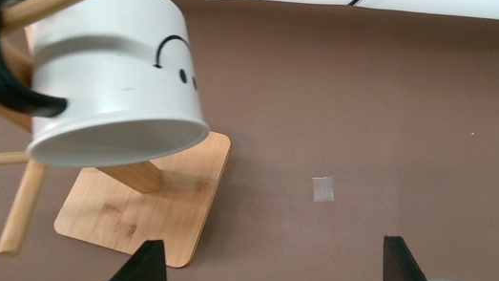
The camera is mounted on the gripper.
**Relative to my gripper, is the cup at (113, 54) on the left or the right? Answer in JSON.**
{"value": "left"}

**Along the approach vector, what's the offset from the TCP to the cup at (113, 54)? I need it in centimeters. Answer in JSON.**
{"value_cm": 3.3}

